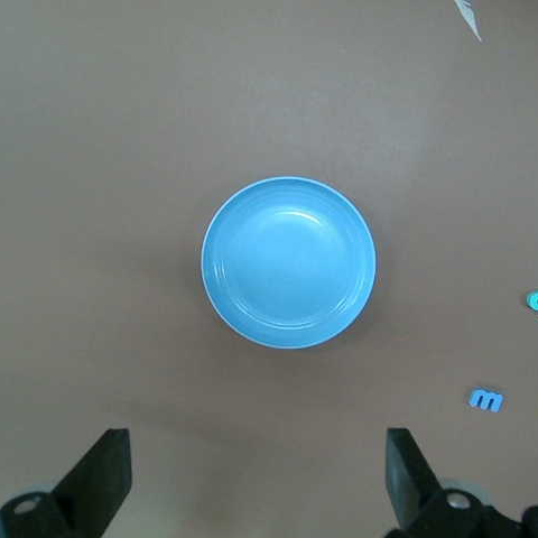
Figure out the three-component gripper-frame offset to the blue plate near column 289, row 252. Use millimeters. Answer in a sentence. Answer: The displacement from the fingertips to the blue plate in the end-effector frame is 13 mm to the right, 57 mm up and 348 mm forward.
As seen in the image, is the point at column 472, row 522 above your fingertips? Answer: No.
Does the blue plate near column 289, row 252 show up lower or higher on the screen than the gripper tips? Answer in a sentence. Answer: The blue plate near column 289, row 252 is higher in the photo.
